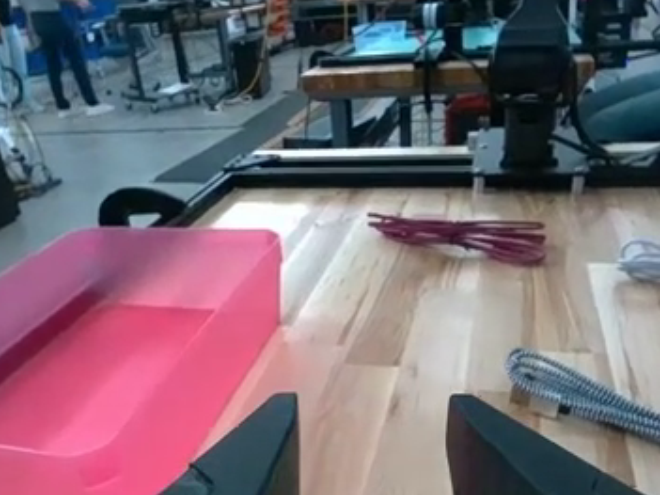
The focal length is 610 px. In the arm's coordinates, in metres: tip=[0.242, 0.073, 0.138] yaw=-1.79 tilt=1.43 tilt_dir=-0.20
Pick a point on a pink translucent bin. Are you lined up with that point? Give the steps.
Pink translucent bin: pixel (21, 420)
Spot straight below the gripper: below the picture
Gap right in the picture ≈ -0.221 m
Gap up in the picture ≈ 0.216 m
Picture right, in the arm's axes = (cos(yaw), sin(yaw)) = (cos(-1.79), sin(-1.79)) = (-0.217, -0.976)
Picture up, in the arm's axes = (-sin(yaw), cos(yaw)) = (0.976, -0.217)
Move = gap right · picture right + gap up · picture up = -0.221 · (-0.217, -0.976) + 0.216 · (0.976, -0.217) = (0.259, 0.169) m
Goal = tip + move = (0.242, 0.073) + (0.259, 0.169) = (0.501, 0.242) m
Length of the move = √(0.259² + 0.169²) = 0.309 m
Lined up (within 0.02 m)? 0.309 ≥ 0.02, so no
